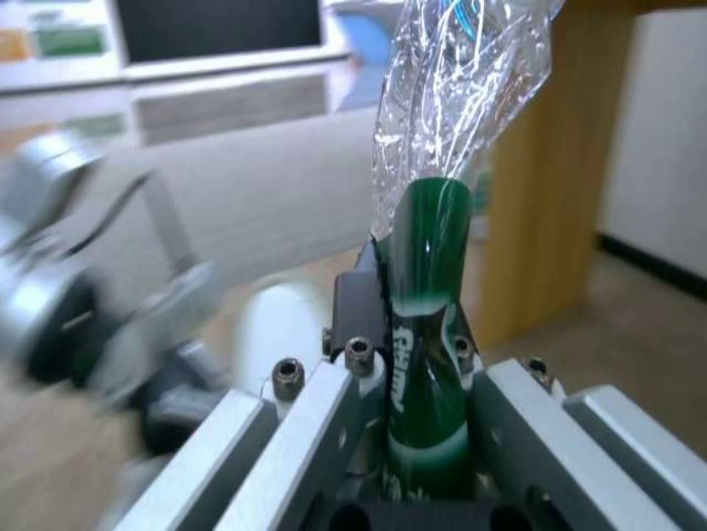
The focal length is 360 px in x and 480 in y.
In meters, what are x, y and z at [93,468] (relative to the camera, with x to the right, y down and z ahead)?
(-0.511, 0.301, 0.693)

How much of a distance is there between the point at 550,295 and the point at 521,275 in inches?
5.38

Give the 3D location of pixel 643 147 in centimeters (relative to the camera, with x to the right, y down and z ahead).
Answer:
(88.7, -27.0, 108.3)

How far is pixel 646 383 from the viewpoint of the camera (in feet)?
2.531

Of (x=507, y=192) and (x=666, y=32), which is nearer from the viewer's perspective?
(x=507, y=192)

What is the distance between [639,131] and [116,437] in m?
1.536

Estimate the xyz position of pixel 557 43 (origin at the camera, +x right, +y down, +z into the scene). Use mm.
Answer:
(392, -318, 681)

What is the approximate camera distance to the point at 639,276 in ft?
3.520

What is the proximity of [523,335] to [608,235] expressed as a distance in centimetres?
57.6

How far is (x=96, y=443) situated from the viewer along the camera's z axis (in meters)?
0.735

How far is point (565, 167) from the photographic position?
0.792 meters

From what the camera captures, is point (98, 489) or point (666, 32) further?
point (666, 32)

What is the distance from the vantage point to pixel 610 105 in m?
0.789

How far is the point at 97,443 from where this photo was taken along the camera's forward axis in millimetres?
735

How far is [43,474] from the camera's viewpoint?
68.6 cm

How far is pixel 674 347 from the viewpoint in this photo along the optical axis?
84.1 cm

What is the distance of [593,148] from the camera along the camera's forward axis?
812 mm

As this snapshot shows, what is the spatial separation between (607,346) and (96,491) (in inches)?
44.49

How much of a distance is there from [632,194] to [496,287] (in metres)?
0.665

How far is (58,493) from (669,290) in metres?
1.513

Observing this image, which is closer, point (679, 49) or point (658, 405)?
point (658, 405)
